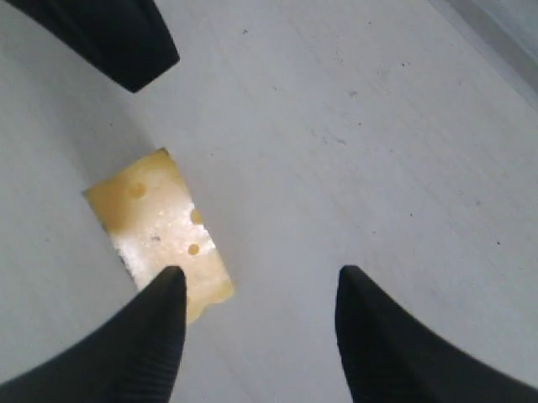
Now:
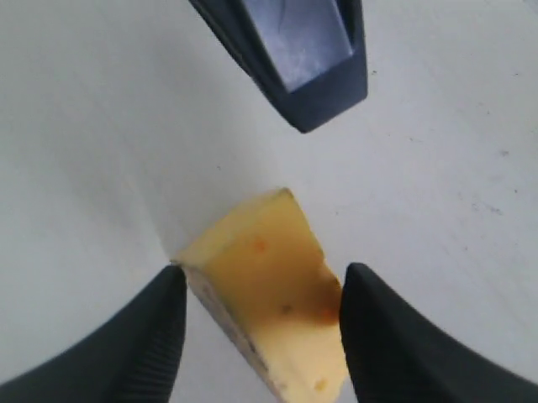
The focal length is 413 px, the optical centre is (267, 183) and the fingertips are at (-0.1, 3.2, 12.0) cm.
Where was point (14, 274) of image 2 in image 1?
out of view
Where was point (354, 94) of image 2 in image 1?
[167, 59]
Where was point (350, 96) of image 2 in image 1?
[163, 61]
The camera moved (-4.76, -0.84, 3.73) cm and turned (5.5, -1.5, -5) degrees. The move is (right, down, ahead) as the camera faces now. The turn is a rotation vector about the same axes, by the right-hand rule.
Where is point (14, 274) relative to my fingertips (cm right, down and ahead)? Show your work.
Match in image 1: out of view, so can't triangulate
Estimated depth ≈ 13.9 cm
Right of the camera = (x − centre x) × depth / focal length = (14 − 267) × 13.9 / 413 = -8.5 cm
Down from the camera = (y − centre y) × depth / focal length = (274 − 183) × 13.9 / 413 = 3.1 cm
Offset = (right, down, depth) − fingertips = (-8.5, 3.1, 13.9) − (-0.1, 3.2, 12.0) = (-8.4, -0.1, 1.9) cm
Between the fingers? no
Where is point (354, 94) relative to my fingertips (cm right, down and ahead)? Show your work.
Match in image 1: (167, 59)
Lens distortion: small
Without the rotation = (167, 59) rotated by (-5.5, 1.5, 5) degrees = (190, 94)
Shift in x = 190 − 354 = -164 px
Pixels from centre = 190 − 267 = -77 px
Depth = (focal length × move right − pixels from centre × move ahead) / shift = (413 × (-4.76) − (-77) × 3.73) / (-164) = (-1965.88 − (-287.21)) / (-164) = -1678.67 / (-164) = 10.2 cm
Right of the camera = (x − centre x) × depth / focal length = (354 − 267) × 10.2 / 413 = 2.1 cm
Down from the camera = (y − centre y) × depth / focal length = (94 − 183) × 10.2 / 413 = -2.2 cm
Offset = (right, down, depth) − fingertips = (2.1, -2.2, 10.2) − (-0.1, 3.2, 12.0) = (2.2, -5.4, -1.8) cm
Between the fingers? no
